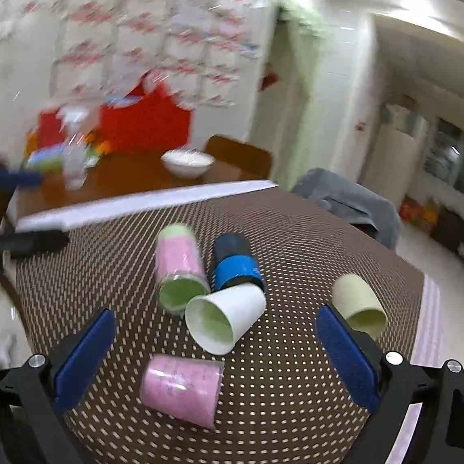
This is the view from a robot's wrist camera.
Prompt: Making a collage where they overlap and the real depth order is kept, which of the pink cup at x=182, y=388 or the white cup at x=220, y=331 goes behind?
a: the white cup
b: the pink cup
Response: a

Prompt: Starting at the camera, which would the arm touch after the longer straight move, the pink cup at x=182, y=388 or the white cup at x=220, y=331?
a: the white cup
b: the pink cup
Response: a

